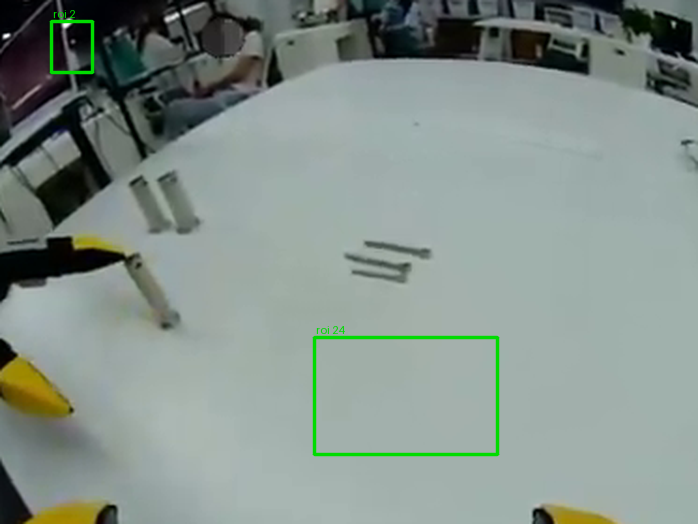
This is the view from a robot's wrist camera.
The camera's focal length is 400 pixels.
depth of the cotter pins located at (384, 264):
288 mm
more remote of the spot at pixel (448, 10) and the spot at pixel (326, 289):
the spot at pixel (448, 10)
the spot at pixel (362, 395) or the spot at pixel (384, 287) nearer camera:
the spot at pixel (362, 395)
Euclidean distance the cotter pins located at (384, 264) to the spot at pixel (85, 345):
254 mm
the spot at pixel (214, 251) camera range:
344 mm
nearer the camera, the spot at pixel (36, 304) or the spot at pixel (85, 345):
the spot at pixel (85, 345)
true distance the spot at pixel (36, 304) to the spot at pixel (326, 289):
347 mm
